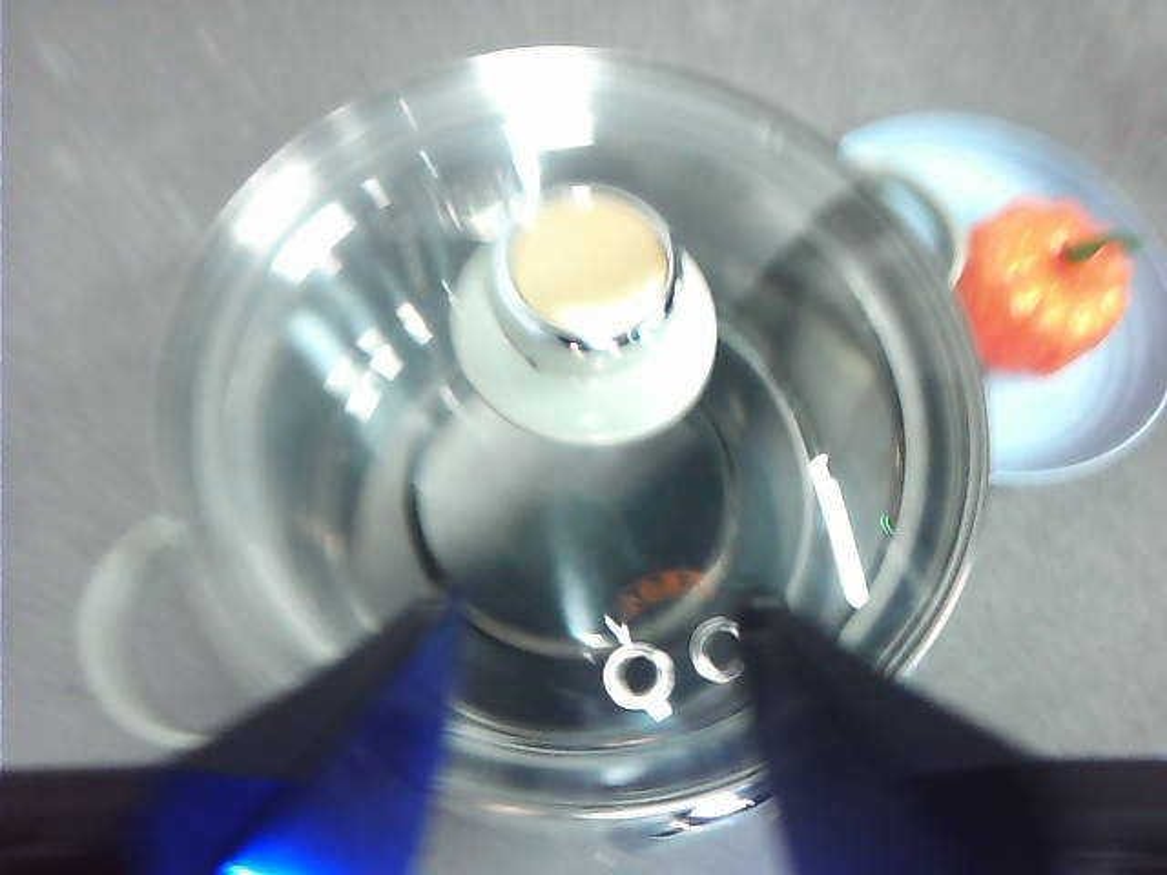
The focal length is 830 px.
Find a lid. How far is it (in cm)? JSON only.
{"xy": [560, 341], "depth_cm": 19.3}
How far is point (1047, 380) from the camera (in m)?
0.408
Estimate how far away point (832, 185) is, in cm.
28.6
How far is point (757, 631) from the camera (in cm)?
9.3
